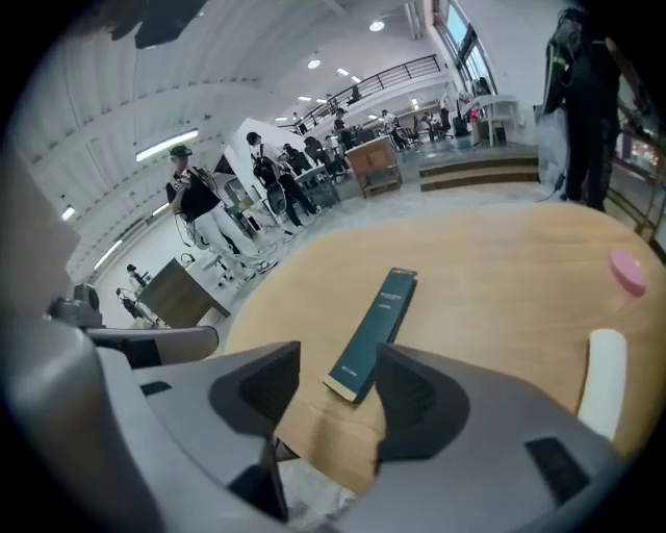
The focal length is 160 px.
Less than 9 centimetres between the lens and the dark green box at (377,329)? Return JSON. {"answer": false}
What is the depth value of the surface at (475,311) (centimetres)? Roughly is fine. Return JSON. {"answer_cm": 15}
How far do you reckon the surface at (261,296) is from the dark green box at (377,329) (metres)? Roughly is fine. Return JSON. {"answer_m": 0.34}
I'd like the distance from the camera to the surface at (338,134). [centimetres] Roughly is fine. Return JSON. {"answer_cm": 302}
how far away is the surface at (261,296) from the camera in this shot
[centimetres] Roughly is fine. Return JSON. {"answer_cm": 40}
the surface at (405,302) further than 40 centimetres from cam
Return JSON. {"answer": false}
